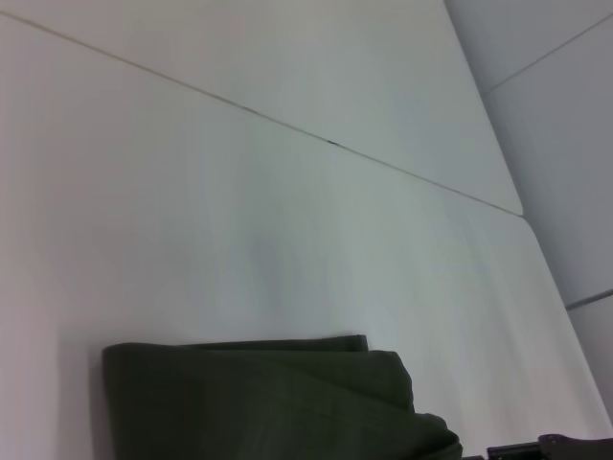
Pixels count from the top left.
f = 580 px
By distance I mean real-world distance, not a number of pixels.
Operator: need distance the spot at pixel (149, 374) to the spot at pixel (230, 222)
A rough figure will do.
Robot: ~13 cm.
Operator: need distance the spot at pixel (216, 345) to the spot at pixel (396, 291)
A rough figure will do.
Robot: ~22 cm.
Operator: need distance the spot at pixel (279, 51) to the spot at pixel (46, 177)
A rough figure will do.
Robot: ~30 cm.
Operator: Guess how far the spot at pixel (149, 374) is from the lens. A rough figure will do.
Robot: ~30 cm.
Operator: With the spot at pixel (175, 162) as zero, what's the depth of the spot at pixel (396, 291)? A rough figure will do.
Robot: ~14 cm.
